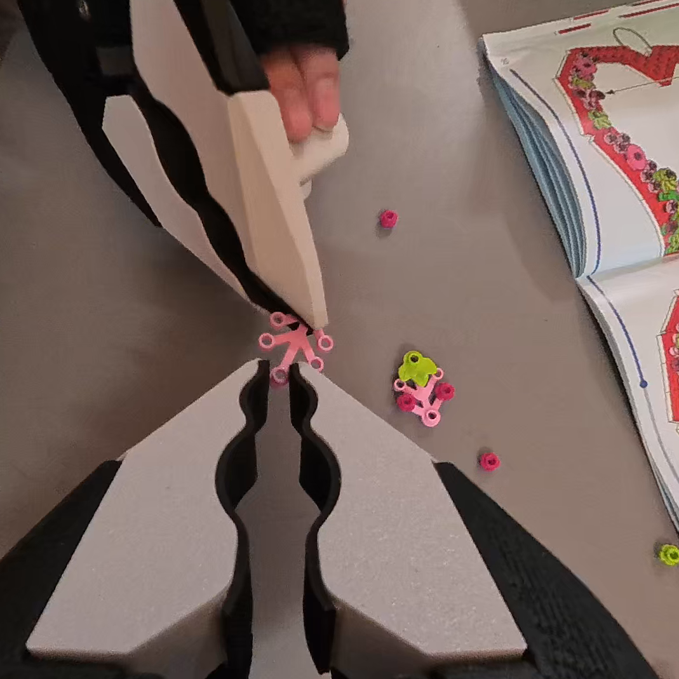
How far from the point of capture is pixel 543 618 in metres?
0.07

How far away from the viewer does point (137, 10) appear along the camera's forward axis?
14.4cm

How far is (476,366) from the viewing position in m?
0.22

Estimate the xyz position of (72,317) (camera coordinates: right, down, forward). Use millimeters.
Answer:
(-116, -8, 210)

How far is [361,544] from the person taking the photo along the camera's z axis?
0.08m

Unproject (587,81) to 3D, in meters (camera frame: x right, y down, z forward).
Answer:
(0.104, -0.107, 0.255)

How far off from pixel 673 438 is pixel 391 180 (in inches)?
6.29

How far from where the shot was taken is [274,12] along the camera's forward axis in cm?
14.8

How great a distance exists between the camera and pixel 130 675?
0.06 m

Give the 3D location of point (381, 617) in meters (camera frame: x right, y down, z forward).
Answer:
(0.005, 0.038, 0.064)

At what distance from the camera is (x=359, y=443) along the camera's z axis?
0.10 meters

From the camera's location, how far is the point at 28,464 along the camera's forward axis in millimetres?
188

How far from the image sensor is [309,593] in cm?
7.8
